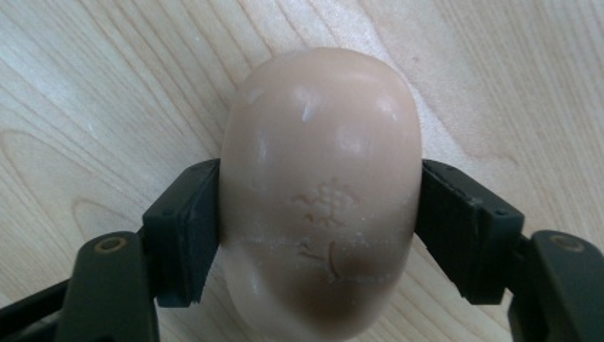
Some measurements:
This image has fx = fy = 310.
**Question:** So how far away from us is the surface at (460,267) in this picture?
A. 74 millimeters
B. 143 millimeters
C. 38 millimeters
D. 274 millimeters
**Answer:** A. 74 millimeters

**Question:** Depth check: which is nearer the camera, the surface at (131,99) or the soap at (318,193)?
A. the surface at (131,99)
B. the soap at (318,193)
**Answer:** B. the soap at (318,193)

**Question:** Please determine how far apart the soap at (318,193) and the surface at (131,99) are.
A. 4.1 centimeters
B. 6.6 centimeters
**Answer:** B. 6.6 centimeters

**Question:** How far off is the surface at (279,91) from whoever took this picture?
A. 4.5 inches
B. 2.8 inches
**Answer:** B. 2.8 inches

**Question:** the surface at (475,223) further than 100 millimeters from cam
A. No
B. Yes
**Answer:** A. No

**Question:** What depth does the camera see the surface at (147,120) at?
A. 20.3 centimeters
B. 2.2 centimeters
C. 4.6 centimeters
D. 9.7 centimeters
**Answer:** D. 9.7 centimeters

